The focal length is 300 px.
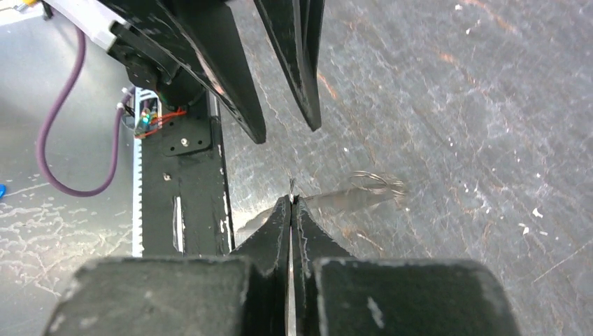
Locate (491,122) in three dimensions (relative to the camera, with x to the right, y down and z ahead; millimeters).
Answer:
(251, -59, 382)

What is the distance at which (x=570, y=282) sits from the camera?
31.2cm

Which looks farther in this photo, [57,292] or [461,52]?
[461,52]

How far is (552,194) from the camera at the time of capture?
0.343m

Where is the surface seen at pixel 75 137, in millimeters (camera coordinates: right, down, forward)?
(-332, -47, 452)

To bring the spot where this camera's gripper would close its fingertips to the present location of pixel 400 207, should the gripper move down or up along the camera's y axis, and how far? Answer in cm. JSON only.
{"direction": "down", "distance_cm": 2.9}

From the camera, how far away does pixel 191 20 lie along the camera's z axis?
119mm

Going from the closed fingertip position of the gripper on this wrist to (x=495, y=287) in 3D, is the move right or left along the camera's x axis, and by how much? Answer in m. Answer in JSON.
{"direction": "right", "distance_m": 0.023}

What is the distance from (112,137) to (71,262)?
178 millimetres

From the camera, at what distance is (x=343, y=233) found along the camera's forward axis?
0.357m

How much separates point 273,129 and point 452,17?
12.48 inches

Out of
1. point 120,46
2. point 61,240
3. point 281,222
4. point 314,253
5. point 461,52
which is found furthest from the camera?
point 461,52

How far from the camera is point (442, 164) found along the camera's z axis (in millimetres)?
371

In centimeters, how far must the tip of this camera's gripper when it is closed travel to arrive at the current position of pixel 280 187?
23.8

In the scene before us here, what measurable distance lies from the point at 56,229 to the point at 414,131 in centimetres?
49.0

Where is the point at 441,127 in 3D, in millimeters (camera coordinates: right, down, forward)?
(189, -54, 388)

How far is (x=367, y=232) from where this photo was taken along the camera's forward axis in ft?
1.162

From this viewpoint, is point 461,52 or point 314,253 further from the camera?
point 461,52

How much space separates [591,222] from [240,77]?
16.05 inches

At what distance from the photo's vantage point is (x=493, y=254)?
33.0cm

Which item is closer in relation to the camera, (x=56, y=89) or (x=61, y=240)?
(x=61, y=240)

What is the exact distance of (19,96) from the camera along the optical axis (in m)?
0.493

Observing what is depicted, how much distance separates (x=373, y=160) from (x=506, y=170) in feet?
0.512

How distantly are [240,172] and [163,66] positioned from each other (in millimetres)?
155

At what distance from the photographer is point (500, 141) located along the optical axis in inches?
14.64

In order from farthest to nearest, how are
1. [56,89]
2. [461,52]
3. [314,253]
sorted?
[56,89] > [461,52] > [314,253]

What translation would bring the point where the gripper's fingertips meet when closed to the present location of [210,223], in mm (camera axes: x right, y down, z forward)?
(-105, 52, 231)
